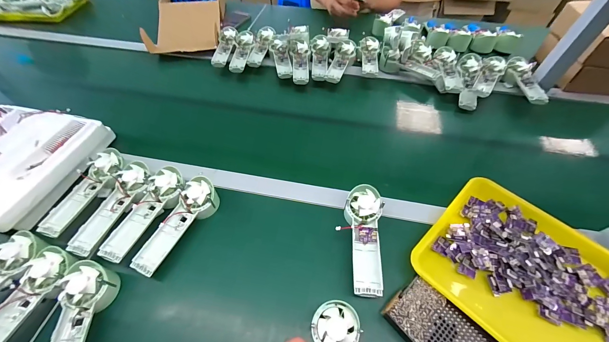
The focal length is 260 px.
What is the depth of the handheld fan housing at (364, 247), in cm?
42.2
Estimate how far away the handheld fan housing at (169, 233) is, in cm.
44.7
